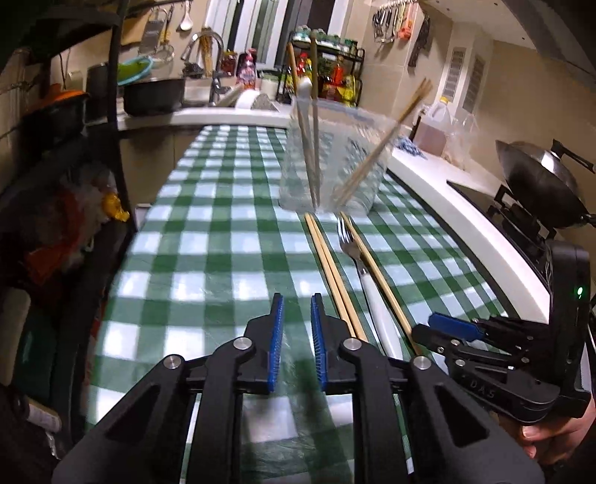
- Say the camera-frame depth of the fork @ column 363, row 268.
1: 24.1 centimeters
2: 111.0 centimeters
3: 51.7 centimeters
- 1
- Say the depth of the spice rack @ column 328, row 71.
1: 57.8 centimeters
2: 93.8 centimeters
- 2
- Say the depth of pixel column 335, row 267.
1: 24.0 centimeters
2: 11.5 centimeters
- 1
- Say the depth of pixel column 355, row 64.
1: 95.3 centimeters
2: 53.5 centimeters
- 1
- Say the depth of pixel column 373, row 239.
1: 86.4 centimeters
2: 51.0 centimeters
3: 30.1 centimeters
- 3
